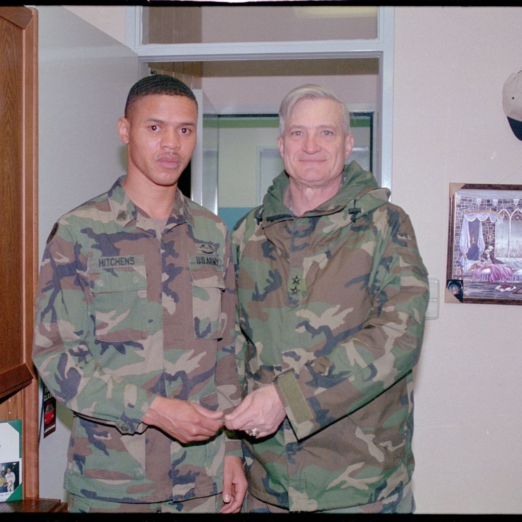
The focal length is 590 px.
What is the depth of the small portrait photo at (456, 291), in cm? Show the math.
Edge pixels: (459, 279), (459, 302)
Physical span ≈ 9.4 cm
Apparent span = 302 − 279 = 23 px
Depth = focal length × physical span / apparent span = 590 × 9.4 / 23 = 241.1 cm
